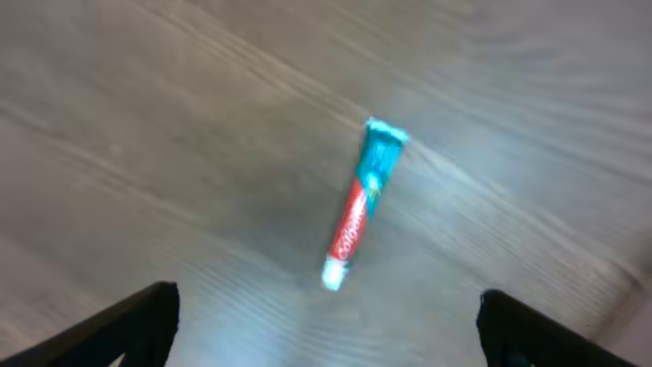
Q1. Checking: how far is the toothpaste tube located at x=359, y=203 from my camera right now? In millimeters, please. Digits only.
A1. 279

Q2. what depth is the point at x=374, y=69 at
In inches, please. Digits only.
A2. 11.3

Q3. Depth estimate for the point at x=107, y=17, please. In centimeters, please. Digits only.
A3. 30.1

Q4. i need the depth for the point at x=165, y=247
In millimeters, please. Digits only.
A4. 309

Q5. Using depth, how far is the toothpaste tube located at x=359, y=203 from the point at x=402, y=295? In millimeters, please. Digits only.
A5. 94

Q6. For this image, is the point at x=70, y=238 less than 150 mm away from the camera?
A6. No

